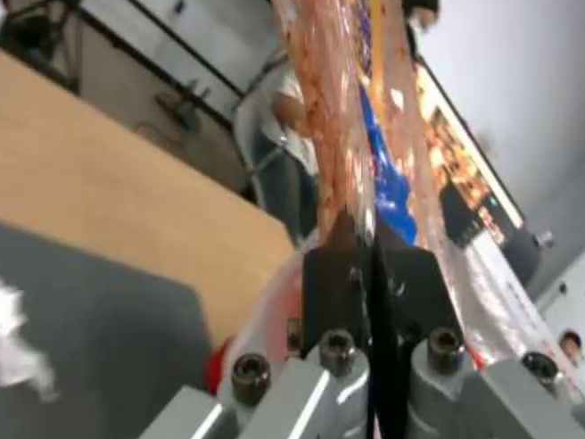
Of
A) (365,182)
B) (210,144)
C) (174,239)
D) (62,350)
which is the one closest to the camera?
(365,182)

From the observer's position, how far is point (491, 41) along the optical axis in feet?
11.978

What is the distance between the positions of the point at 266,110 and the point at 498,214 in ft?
3.631

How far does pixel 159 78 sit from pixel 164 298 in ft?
9.102

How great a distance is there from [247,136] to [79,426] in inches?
73.02

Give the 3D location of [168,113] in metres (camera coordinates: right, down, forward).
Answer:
(-0.808, -0.525, 2.943)

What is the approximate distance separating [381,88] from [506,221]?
1667mm

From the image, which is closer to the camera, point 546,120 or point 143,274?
point 143,274

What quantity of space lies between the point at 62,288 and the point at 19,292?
1.68 inches

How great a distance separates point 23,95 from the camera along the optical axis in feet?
1.889

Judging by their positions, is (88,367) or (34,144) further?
(34,144)

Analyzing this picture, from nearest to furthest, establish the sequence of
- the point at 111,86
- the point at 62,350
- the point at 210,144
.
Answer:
the point at 62,350, the point at 111,86, the point at 210,144

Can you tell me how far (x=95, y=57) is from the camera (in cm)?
260.2

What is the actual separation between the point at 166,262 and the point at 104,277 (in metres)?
0.108

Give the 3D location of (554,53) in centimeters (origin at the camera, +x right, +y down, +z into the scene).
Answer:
(254.6, -121.4, 402.2)

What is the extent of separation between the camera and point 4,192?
0.464 meters

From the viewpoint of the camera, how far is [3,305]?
361 mm

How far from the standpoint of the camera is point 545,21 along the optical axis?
147.62 inches

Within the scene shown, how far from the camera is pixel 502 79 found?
13.018ft

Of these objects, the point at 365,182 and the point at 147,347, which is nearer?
the point at 365,182

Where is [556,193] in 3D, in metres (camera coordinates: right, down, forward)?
(3.304, -0.251, 5.126)

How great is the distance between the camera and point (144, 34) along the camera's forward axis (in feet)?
9.418

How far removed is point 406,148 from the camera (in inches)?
6.33
